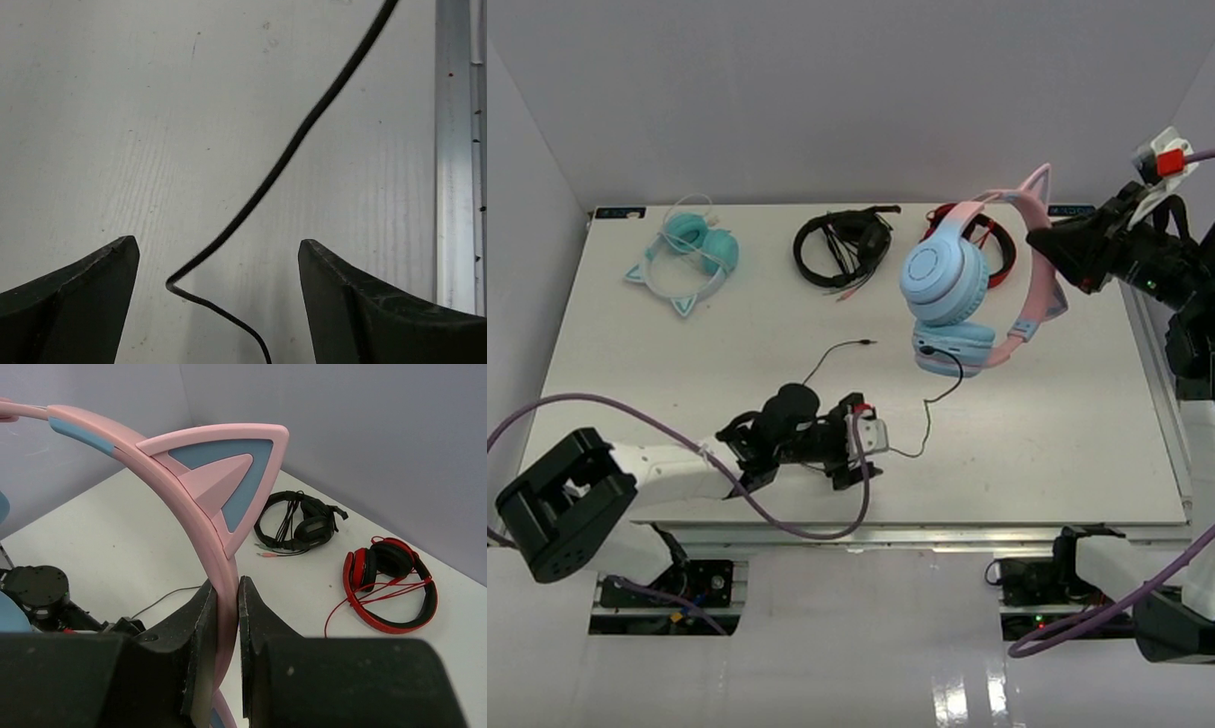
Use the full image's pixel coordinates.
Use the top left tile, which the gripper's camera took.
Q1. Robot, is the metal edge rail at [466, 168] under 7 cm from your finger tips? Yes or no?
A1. no

